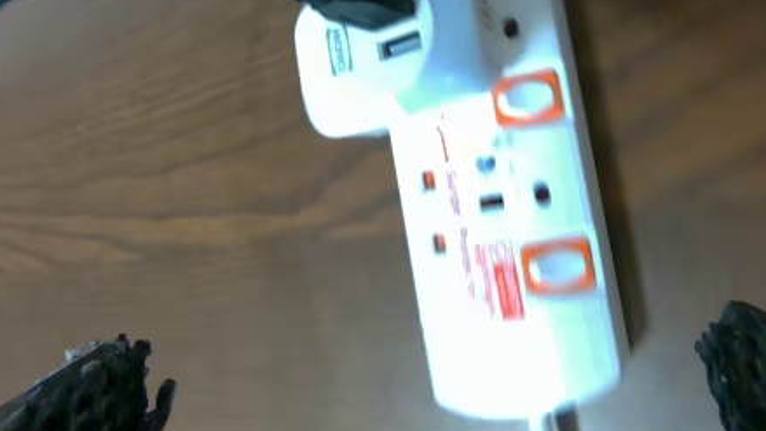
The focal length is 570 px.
fingertips to the white adapter along approach axis (cm) = 8.5
the white adapter above/below tool axis (wrist cam) (cm) = up by 2.6
fingertip-to-white adapter lateral offset (cm) = right by 1.4
